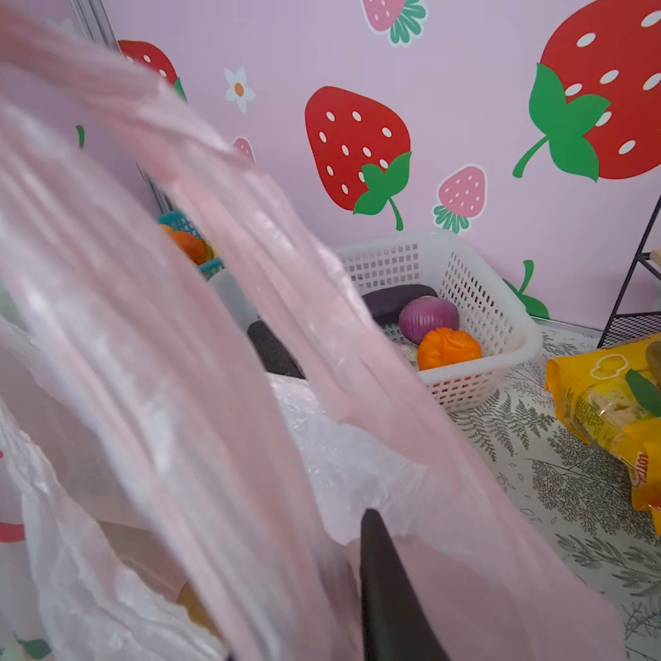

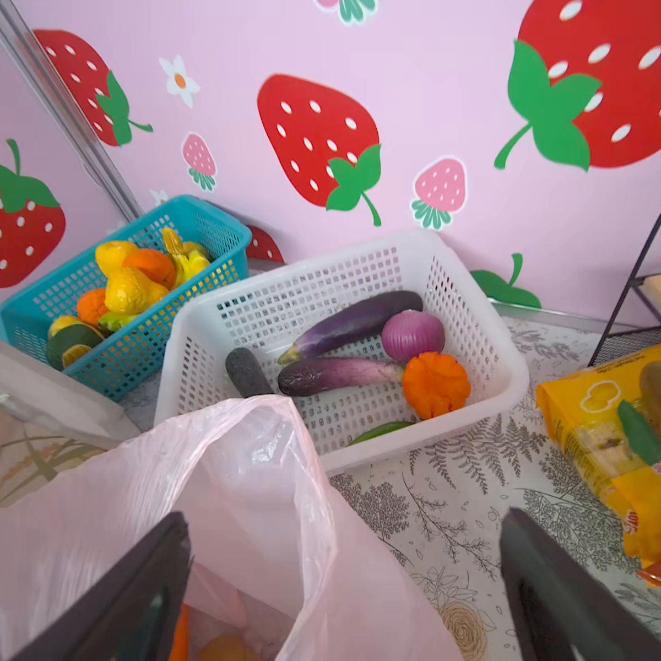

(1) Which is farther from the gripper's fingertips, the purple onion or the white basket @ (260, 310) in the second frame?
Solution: The white basket
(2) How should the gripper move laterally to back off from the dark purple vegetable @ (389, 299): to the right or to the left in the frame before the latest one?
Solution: Left
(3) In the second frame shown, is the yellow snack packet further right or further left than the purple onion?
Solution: Right
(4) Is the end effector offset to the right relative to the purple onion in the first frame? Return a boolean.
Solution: False
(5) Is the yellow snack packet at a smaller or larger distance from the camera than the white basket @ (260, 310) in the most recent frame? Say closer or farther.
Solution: Closer
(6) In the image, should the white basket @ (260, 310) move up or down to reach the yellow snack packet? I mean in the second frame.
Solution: Down
